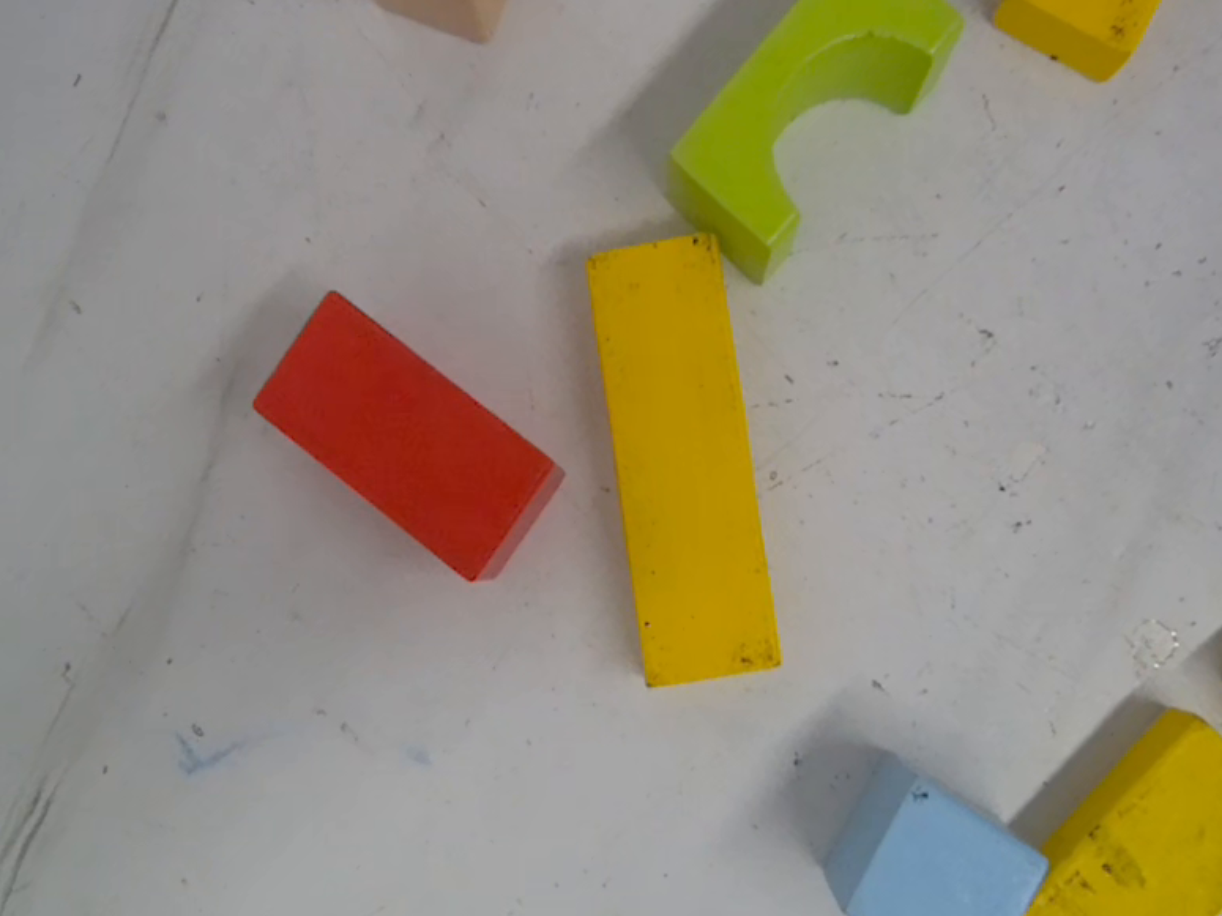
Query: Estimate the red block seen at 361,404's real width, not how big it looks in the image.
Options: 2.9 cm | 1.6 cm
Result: 2.9 cm
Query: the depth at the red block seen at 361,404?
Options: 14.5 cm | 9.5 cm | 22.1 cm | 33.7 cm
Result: 22.1 cm
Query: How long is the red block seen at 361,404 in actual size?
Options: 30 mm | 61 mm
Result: 61 mm
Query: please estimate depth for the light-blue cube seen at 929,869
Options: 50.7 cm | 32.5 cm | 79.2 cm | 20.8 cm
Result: 20.8 cm
